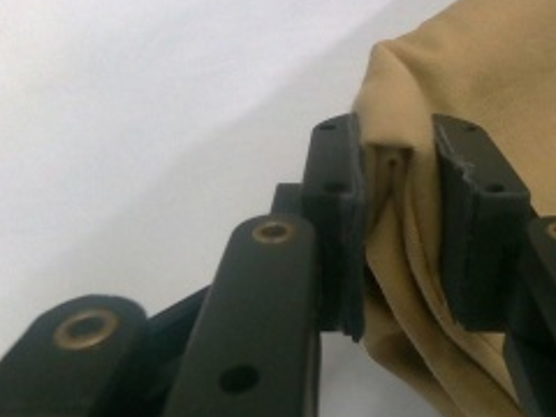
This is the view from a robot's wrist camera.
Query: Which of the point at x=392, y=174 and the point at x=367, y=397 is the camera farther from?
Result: The point at x=367, y=397
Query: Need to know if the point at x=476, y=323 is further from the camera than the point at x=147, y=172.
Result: No
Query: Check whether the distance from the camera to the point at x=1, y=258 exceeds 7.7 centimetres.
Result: Yes
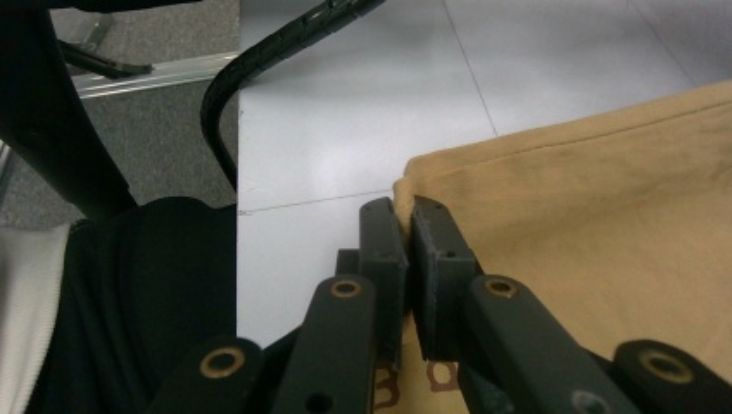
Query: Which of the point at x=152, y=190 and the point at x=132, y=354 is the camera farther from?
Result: The point at x=152, y=190
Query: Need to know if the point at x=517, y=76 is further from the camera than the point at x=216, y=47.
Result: No
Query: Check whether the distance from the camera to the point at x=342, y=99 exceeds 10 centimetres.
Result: Yes
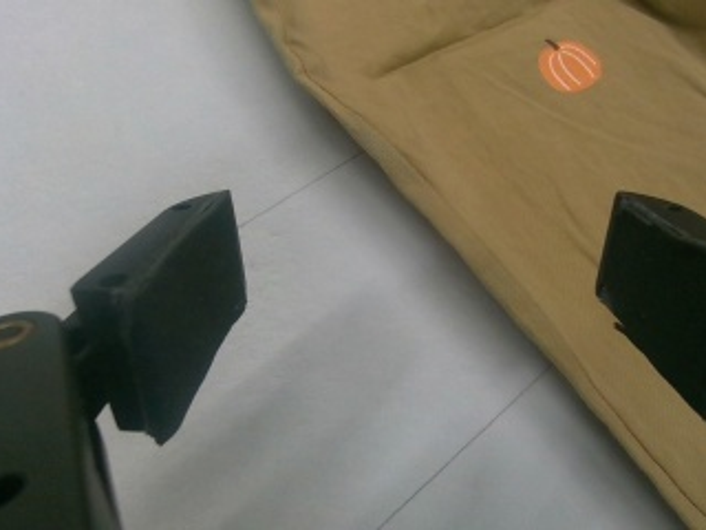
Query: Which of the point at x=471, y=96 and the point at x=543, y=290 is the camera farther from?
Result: The point at x=471, y=96
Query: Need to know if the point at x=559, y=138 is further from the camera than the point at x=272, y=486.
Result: Yes
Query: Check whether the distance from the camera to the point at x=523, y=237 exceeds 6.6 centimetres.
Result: Yes
